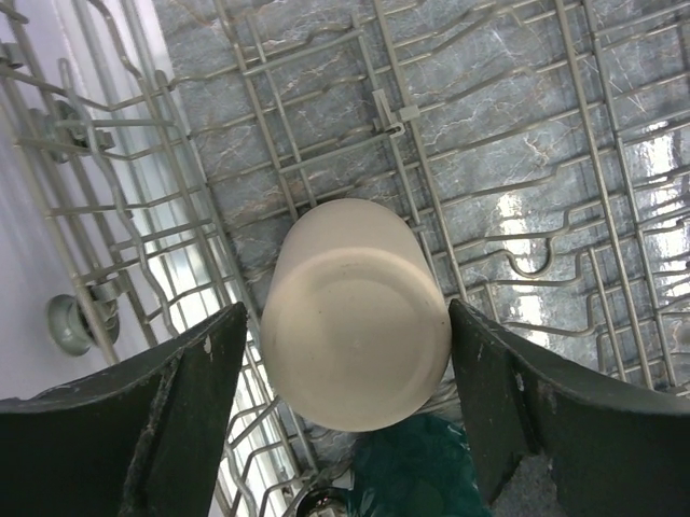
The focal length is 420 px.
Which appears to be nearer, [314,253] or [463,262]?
[314,253]

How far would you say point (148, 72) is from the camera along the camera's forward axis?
24.2cm

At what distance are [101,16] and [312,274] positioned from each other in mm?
218

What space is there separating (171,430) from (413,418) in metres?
0.21

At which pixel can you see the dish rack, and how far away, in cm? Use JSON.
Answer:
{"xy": [518, 162], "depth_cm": 26.2}

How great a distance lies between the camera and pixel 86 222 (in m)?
0.19

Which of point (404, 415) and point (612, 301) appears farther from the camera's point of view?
point (612, 301)

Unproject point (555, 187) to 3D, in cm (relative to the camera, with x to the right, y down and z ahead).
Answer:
(12.9, -4.6, 26.5)

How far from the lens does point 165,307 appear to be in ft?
0.67

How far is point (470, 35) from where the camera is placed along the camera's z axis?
0.817 ft

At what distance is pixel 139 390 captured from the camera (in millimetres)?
77

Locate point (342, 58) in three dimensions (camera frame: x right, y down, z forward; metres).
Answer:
(-0.005, -0.118, 0.247)

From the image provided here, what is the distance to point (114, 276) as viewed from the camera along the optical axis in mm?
197

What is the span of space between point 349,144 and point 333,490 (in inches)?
8.45

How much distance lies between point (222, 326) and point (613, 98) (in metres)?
0.27

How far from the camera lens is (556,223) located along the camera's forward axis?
268mm

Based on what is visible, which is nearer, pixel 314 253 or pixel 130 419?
pixel 130 419

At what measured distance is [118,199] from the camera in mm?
199
